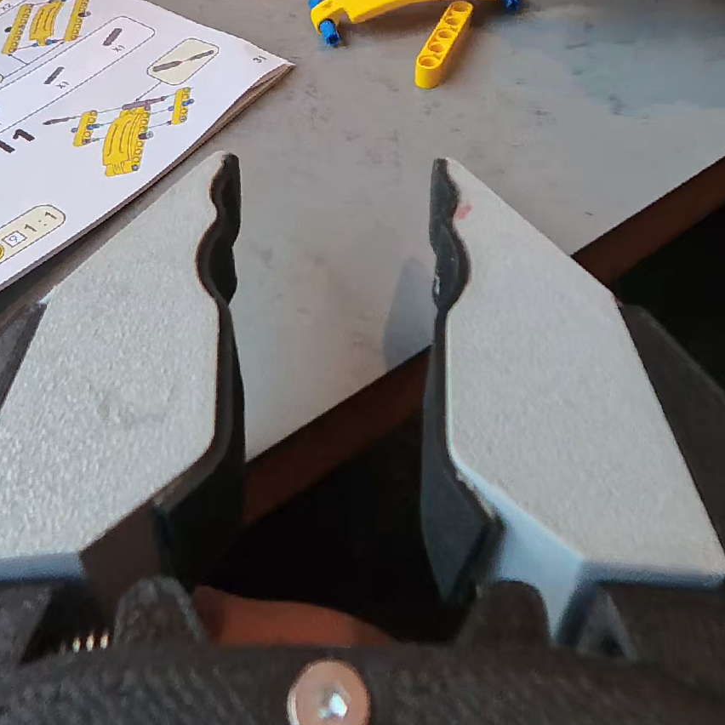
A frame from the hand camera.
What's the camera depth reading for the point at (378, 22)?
It's about 21.8 centimetres away.
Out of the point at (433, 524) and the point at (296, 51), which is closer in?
The point at (433, 524) sits closer.
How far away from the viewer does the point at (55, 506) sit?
It's about 7.1 centimetres away.
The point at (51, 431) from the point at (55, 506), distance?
It comes to 1.0 centimetres.
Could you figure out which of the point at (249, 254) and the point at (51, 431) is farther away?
The farther one is the point at (249, 254).
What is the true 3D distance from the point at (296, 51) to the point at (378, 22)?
Looks like 3.2 centimetres.
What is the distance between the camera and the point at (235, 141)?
Maybe 18.9 centimetres.
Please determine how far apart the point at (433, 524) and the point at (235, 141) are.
Straight line: 14.1 centimetres.
